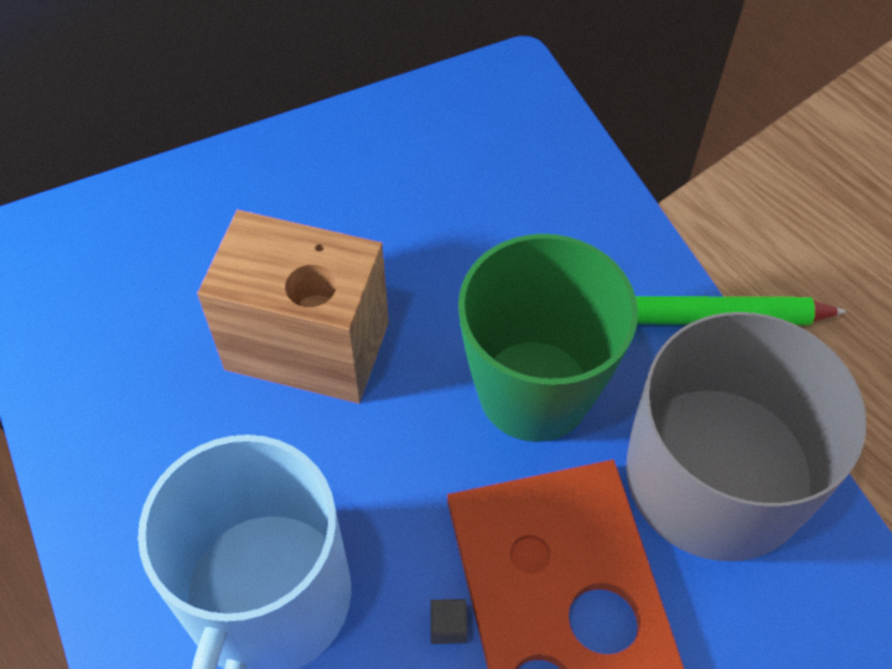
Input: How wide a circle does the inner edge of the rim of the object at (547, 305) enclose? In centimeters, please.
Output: roughly 8.2 cm
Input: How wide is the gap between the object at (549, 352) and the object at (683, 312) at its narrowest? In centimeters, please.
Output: roughly 2.7 cm
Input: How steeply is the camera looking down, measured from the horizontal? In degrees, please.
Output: roughly 59°
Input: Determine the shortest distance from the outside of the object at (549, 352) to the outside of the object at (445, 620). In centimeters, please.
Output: roughly 9.5 cm
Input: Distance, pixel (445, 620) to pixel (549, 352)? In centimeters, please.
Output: roughly 16.9 cm
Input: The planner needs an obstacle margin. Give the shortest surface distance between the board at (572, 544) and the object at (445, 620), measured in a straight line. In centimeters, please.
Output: roughly 0.4 cm
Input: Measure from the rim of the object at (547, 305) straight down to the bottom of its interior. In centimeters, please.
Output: roughly 8.5 cm
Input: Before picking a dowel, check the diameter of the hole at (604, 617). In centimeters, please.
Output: roughly 3.5 cm
